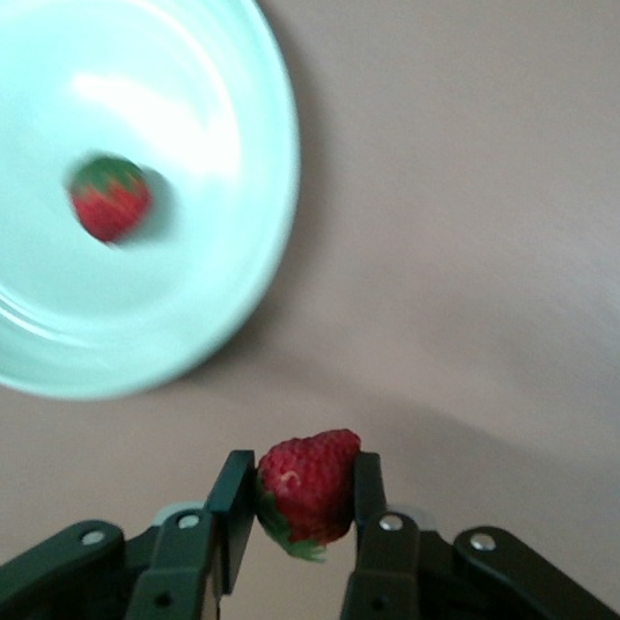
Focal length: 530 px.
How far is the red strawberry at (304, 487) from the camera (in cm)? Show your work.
Real size: about 3.2 cm
Endpoints: (298, 558), (310, 437)
Size in pixels = sqrt((310 - 298)^2 + (558 - 437)^2) = 122 px
Distance = focal length * real size / size in pixels = 530 * 3.2 / 122 = 13.9 cm
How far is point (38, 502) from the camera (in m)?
0.262
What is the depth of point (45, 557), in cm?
10.2
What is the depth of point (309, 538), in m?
0.138
